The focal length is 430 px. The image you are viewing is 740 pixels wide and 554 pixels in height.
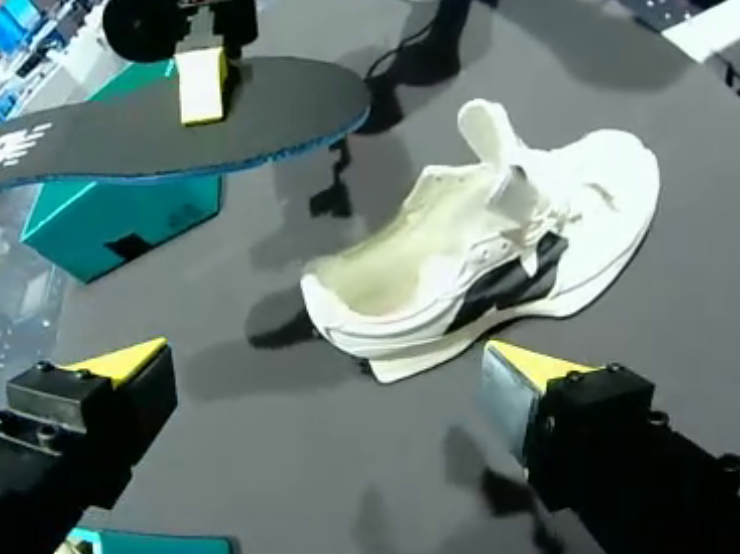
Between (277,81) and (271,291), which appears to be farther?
(271,291)

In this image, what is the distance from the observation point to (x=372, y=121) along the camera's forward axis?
1.619 feet

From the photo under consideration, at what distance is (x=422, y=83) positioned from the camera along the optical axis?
0.490m

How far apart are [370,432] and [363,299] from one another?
11.5cm

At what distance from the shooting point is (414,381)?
33.7 centimetres

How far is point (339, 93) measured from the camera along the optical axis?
203 millimetres

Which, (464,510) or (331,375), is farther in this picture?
(331,375)

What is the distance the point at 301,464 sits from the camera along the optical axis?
33.9 centimetres

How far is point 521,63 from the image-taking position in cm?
43.7

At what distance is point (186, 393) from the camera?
41.8 cm

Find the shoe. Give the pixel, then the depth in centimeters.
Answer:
(503,242), 24.3 centimeters

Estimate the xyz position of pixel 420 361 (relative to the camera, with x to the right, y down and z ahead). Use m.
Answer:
(0.039, 0.067, 0.329)

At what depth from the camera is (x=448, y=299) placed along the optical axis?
258 millimetres

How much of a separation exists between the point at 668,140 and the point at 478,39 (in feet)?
0.949

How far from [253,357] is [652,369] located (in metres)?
0.351

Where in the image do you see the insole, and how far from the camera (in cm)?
[170, 127], 18.5 cm

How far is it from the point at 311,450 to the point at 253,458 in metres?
0.061

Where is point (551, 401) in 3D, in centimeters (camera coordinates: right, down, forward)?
(3.8, 2.7, 8.2)

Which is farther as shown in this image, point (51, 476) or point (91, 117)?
point (91, 117)
